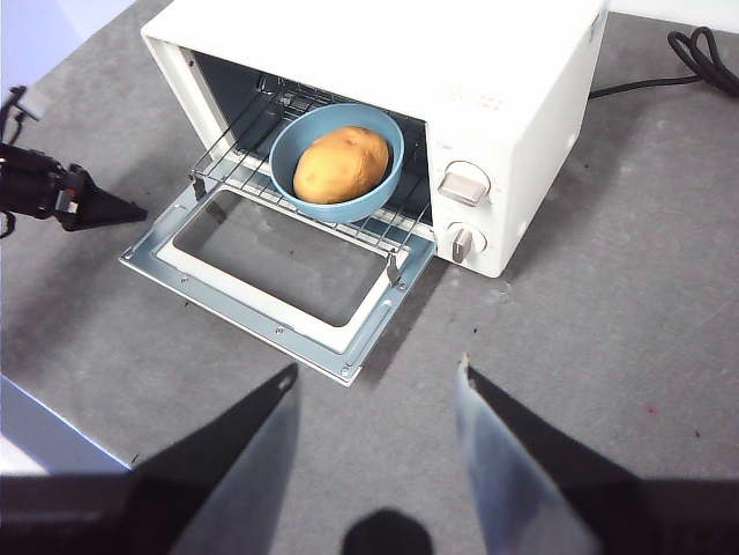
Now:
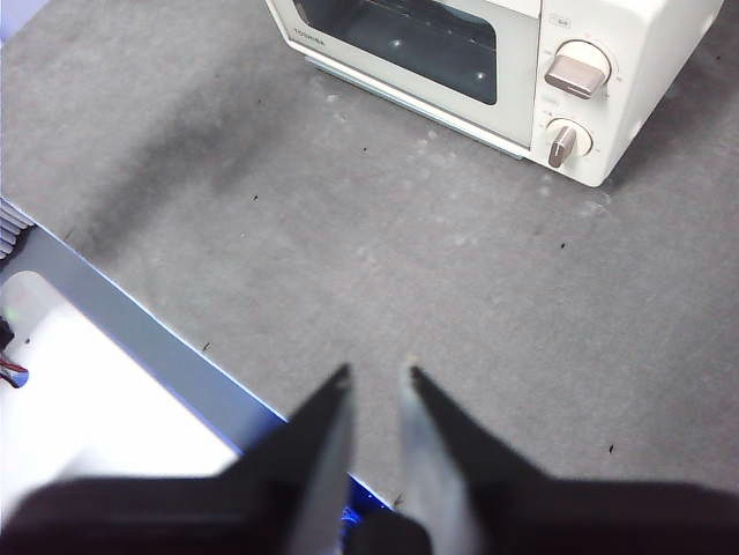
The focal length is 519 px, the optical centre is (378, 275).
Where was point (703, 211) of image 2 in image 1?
[589, 292]
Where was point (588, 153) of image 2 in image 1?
[484, 249]
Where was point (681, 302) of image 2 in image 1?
[581, 374]
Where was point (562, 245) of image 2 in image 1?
[475, 330]
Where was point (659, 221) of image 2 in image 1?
[554, 304]
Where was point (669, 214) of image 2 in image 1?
[561, 297]
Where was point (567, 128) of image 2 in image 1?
[463, 230]
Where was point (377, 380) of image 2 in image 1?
[312, 477]
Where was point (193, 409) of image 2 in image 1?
hidden
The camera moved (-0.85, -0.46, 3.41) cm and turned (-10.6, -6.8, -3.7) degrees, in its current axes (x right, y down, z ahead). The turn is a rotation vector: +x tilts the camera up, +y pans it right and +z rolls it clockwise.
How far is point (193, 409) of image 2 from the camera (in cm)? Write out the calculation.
In image 1: hidden, so can't triangulate
Estimated depth ≈ 46.3 cm
